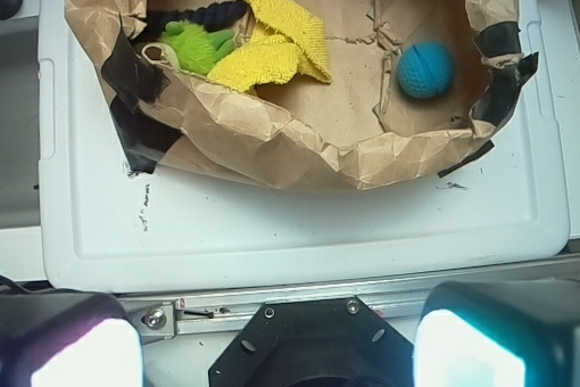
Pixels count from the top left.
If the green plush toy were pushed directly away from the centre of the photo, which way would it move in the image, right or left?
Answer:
left
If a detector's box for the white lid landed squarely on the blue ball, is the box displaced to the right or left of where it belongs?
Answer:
right
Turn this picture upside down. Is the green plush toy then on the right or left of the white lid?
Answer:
right
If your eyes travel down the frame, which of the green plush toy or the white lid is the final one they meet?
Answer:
the white lid
